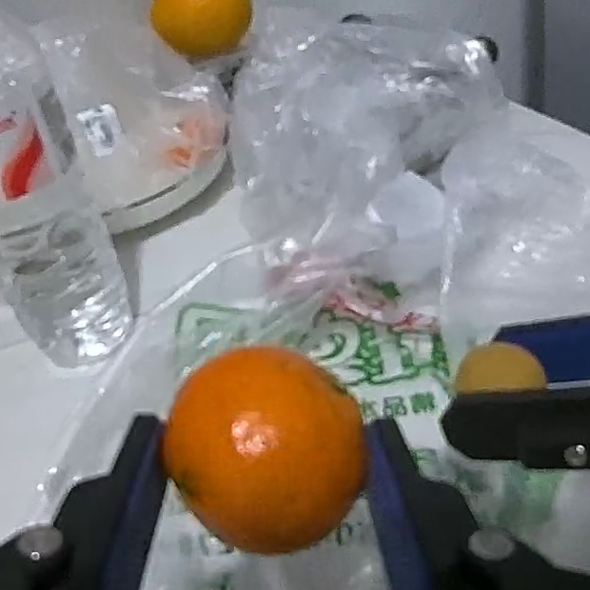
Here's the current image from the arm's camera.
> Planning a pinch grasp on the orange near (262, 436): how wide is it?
4.1 cm
